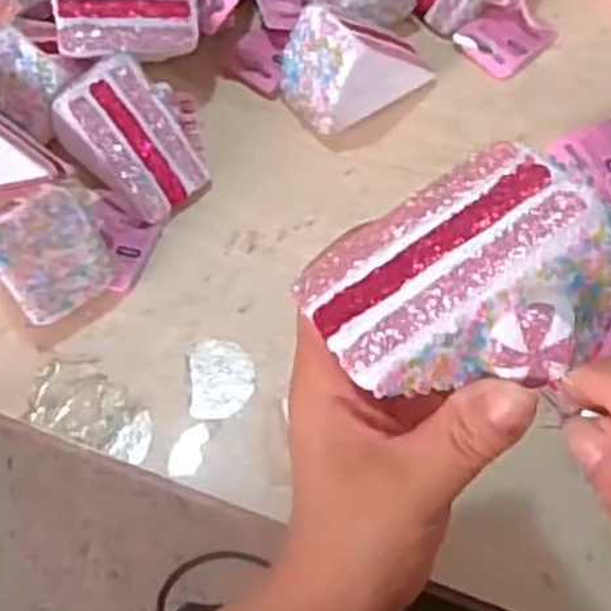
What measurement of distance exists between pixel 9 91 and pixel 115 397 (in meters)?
0.192

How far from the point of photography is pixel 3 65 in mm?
491

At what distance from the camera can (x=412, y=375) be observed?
0.249m

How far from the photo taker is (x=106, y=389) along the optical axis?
0.466 meters

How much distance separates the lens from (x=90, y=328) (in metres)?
0.480

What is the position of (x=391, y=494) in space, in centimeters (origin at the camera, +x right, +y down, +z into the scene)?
(2.6, 5.7, 26.8)

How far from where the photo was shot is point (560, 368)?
25.3 cm

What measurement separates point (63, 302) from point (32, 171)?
0.072m

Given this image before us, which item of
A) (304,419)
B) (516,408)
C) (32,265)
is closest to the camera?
(516,408)

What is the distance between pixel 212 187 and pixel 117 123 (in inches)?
2.81

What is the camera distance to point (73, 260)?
1.502 feet

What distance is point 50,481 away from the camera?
1.122m

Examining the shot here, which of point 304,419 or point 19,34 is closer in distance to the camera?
point 304,419

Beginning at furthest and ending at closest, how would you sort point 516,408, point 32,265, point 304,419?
point 32,265 → point 304,419 → point 516,408

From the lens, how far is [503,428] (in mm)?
257

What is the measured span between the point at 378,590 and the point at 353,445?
0.045 meters

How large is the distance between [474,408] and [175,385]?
0.792ft

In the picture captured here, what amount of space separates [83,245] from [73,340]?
0.056 meters

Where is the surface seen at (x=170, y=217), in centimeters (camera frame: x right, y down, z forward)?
(-8.0, -5.3, 51.5)

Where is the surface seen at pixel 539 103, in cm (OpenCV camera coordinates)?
(15.1, -13.1, 55.5)

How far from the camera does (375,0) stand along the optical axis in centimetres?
54.6

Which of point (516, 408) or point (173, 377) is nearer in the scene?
point (516, 408)
